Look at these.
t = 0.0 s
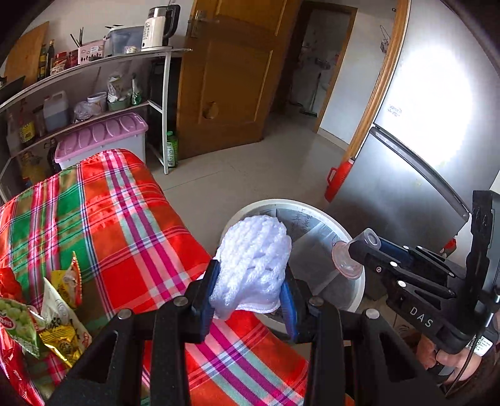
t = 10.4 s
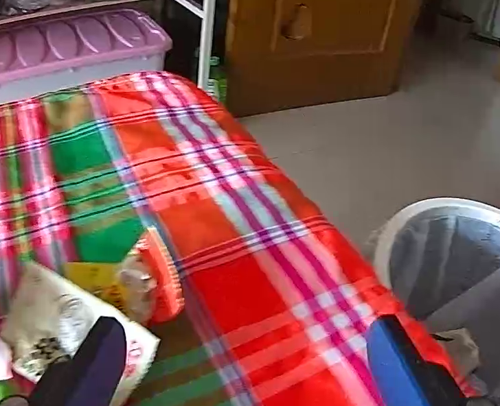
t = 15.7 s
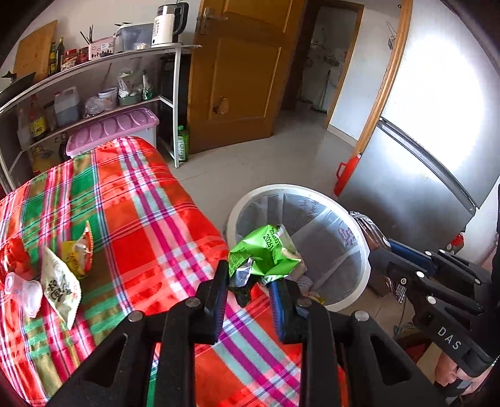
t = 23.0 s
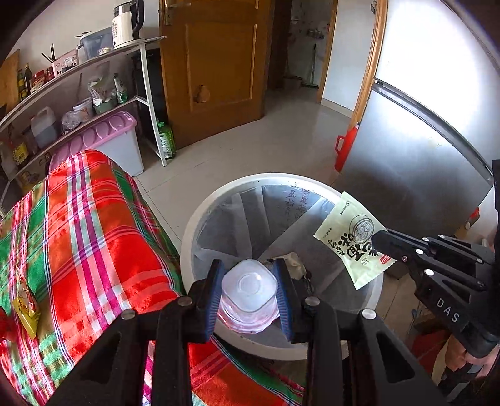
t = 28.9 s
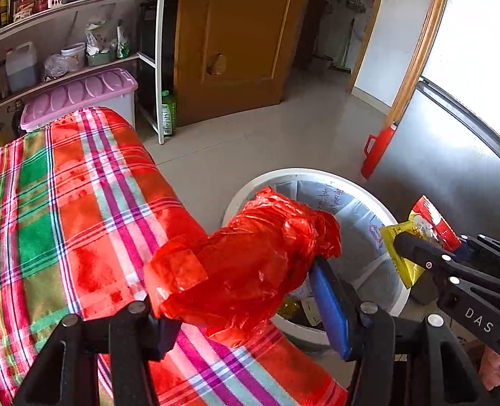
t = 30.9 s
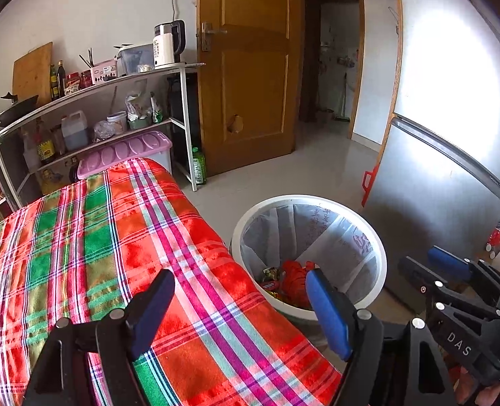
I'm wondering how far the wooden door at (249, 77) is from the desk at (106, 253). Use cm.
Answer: Roughly 124.7 cm
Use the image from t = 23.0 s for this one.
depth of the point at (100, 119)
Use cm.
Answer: Roughly 76.2 cm
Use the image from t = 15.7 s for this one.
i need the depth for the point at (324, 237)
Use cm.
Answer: Roughly 36.9 cm
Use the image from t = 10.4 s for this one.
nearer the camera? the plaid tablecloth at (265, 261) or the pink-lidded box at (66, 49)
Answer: The plaid tablecloth
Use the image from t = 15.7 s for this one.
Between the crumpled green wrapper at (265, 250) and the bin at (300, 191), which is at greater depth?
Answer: The bin
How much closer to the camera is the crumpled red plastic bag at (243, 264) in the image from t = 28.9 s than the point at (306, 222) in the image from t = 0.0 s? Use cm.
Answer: 28.2 cm
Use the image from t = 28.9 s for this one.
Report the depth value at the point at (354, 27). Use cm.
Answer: Roughly 256.0 cm
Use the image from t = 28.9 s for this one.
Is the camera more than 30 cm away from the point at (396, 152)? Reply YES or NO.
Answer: YES
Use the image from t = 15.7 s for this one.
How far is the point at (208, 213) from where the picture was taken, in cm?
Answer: Roughly 90.6 cm
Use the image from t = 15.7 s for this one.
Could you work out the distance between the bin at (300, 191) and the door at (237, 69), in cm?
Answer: Roughly 105.1 cm
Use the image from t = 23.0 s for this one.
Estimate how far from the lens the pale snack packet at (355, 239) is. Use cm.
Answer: Roughly 15.3 cm
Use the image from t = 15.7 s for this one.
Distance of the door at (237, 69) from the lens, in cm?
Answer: Roughly 94.2 cm
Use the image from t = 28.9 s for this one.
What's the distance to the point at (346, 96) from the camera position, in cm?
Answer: Roughly 206.9 cm
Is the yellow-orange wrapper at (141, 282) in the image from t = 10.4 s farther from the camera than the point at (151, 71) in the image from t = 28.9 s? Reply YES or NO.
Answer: NO
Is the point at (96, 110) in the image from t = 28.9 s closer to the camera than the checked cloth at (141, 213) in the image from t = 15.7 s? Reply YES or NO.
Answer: NO
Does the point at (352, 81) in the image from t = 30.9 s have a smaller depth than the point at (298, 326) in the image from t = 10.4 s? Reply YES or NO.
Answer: NO
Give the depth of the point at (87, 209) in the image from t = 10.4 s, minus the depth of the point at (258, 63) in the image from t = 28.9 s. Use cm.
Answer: -95.2 cm
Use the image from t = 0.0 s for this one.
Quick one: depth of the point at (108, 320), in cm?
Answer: Roughly 11.8 cm
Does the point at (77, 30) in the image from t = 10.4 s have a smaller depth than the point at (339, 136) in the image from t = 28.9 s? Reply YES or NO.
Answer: YES
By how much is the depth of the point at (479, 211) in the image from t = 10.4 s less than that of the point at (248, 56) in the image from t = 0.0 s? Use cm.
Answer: 52.3 cm
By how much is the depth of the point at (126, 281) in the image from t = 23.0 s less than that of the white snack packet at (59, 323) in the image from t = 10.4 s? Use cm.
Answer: 5.7 cm
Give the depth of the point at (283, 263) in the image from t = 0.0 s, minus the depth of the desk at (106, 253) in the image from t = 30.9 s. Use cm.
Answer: -9.4 cm
